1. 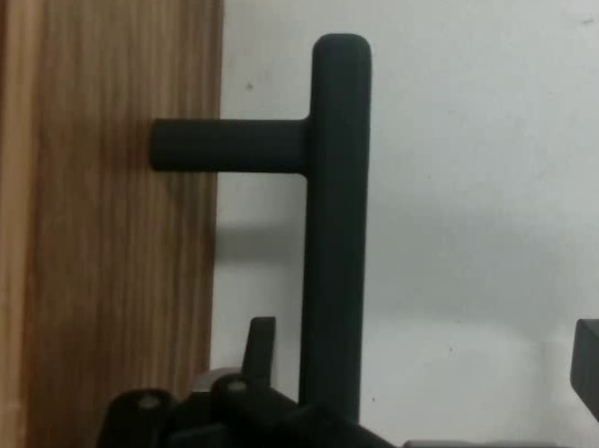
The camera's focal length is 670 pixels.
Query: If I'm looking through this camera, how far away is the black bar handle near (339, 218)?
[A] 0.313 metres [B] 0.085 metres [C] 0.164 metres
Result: [C] 0.164 metres
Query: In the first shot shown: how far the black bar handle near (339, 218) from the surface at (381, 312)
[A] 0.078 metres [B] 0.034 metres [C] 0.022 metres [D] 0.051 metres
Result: [A] 0.078 metres
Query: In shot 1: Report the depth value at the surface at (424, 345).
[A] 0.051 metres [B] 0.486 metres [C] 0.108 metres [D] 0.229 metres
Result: [D] 0.229 metres
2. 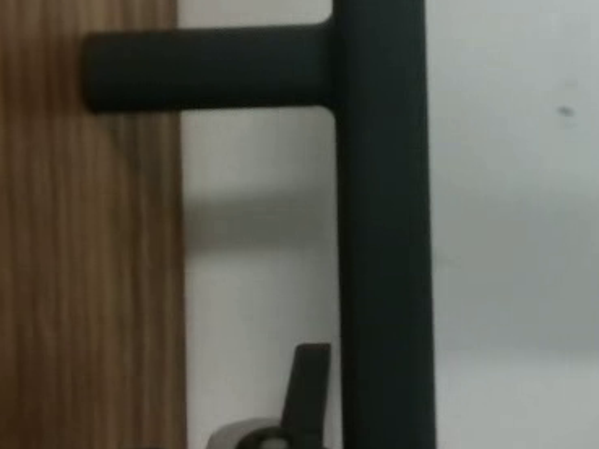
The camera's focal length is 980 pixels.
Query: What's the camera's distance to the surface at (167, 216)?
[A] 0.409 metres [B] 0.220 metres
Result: [B] 0.220 metres
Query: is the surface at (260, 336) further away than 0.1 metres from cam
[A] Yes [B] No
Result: [A] Yes
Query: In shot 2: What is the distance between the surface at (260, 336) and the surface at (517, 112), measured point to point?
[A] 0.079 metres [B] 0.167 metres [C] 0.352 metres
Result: [A] 0.079 metres
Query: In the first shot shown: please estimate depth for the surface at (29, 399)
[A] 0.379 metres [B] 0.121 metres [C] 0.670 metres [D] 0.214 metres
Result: [B] 0.121 metres
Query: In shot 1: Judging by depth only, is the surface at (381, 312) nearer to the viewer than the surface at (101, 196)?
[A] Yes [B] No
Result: [B] No
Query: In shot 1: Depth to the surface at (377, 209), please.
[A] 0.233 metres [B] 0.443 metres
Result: [A] 0.233 metres
